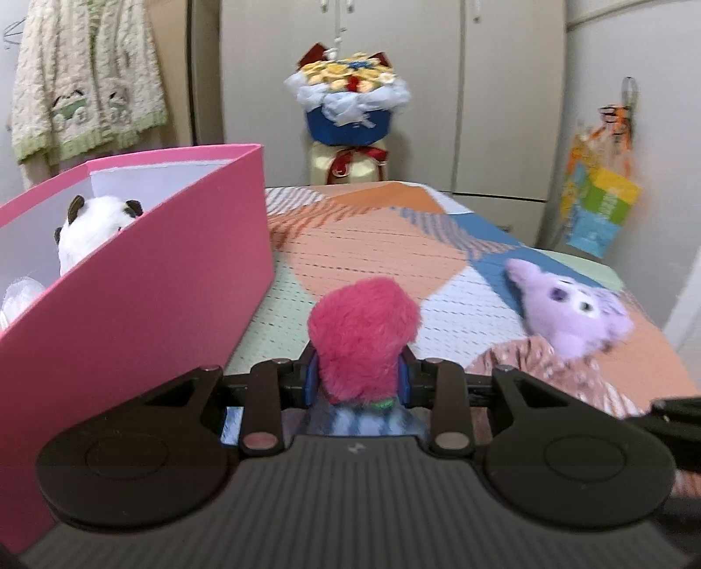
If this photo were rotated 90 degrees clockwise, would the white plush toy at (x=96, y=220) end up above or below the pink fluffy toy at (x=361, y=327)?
above
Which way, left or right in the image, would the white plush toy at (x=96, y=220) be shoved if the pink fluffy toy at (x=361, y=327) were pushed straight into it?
left
